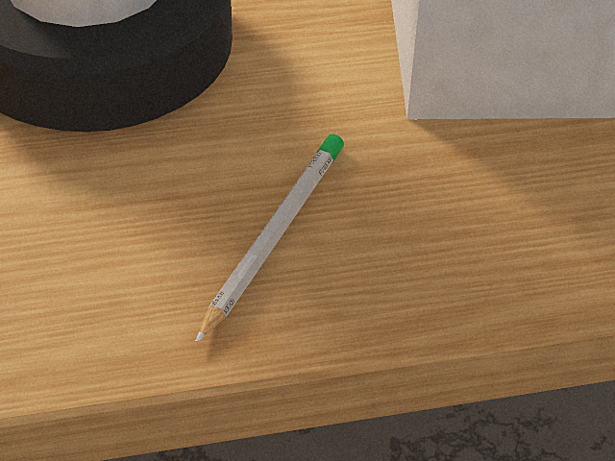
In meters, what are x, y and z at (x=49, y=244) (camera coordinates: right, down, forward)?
(-0.089, 0.005, 0.412)

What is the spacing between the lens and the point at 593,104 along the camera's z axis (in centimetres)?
45.7

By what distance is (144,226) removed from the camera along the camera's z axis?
418 mm

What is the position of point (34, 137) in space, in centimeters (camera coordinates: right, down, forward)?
(-10.2, -3.5, 44.9)

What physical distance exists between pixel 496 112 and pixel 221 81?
10.8 cm

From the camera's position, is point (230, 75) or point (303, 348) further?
point (230, 75)

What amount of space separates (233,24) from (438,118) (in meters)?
0.10

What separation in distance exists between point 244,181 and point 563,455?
3.021 feet

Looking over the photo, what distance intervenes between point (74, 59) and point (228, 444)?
893 mm

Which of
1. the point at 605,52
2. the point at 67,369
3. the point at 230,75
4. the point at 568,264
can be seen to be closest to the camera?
the point at 67,369

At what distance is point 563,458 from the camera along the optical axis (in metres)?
1.27

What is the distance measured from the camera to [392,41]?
49.2 centimetres

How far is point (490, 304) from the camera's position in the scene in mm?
396

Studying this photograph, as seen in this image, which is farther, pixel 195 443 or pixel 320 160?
pixel 320 160

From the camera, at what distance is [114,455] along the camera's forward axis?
15.15 inches

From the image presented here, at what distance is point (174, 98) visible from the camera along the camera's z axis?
451 mm

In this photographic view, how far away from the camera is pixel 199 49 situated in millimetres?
446
